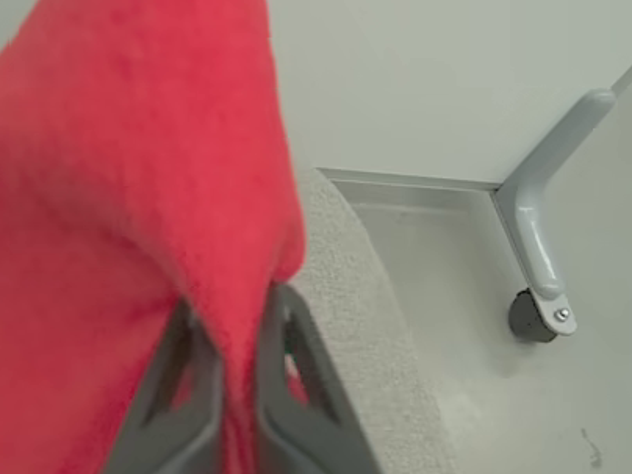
So how far away from us is the spot at (x=540, y=46) in this picture?
Answer: 83.7 centimetres
So how far is the spot at (x=318, y=100) from the spot at (x=426, y=68)?
Answer: 11.4 centimetres
How far is the spot at (x=426, y=68) from where the picture was taken?
Answer: 81.3 centimetres
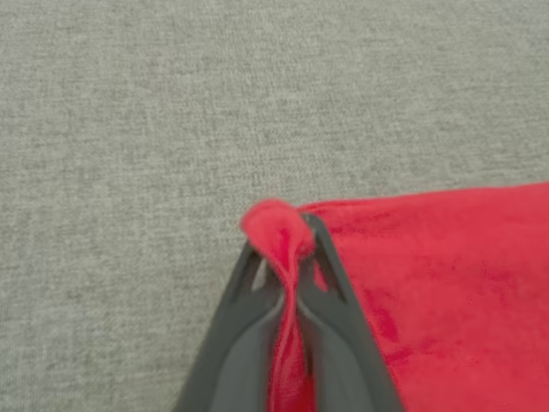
So how far away from us is the spot at (x=124, y=39) in this picture?
Answer: 16.4 centimetres
So how far is the spot at (x=124, y=39) from the spot at (x=523, y=333)?
Answer: 14.9 centimetres
How far is the spot at (x=168, y=120) from where the picture was taken?
Answer: 14.5 centimetres
